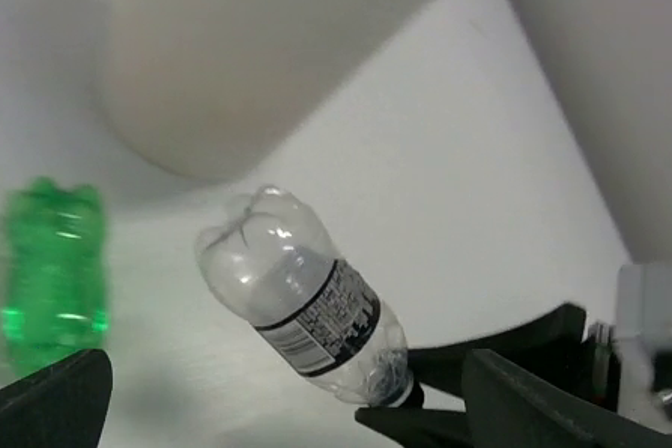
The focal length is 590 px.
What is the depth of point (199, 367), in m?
0.407
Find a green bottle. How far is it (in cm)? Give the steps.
Location: (54, 310)
Endpoints: (8, 276), (104, 276)
Size in pixels = 104 - 8 = 96 px
Physical size ≈ 5.4 cm
Depth = focal length * physical size / size in pixels = 590 * 5.4 / 96 = 33.2 cm
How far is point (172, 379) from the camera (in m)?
0.395
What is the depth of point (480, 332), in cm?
54.9
